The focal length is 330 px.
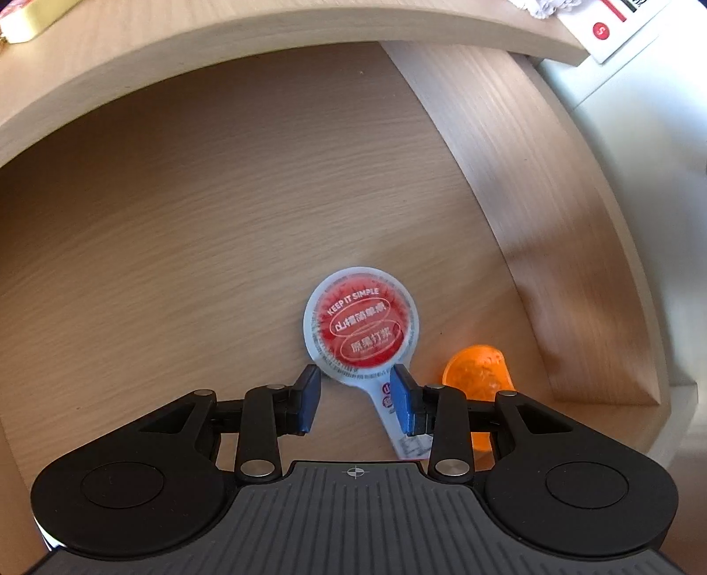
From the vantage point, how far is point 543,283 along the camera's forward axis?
191mm

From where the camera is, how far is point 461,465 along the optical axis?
61 mm

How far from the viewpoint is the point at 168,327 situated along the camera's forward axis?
0.501ft

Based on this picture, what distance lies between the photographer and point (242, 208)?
172 millimetres

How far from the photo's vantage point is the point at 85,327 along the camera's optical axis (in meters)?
0.14

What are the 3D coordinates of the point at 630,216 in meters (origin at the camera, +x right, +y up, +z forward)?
(0.183, 0.052, 0.154)

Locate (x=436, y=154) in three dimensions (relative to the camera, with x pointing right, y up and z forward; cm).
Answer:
(5.9, 9.8, 21.0)

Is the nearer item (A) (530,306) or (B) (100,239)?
(B) (100,239)

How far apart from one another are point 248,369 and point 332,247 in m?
0.08

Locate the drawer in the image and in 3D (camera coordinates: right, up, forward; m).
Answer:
(220,220), at (-0.072, 0.041, 0.168)

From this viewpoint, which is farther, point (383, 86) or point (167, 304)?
point (383, 86)

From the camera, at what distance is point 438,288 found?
0.19 meters

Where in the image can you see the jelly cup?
[360,327]

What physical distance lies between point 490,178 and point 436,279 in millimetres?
79

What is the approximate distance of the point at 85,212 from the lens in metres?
0.15

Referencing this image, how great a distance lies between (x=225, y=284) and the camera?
0.16 metres

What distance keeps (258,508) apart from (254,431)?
0.03 metres

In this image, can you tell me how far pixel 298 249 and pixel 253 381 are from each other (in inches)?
2.92
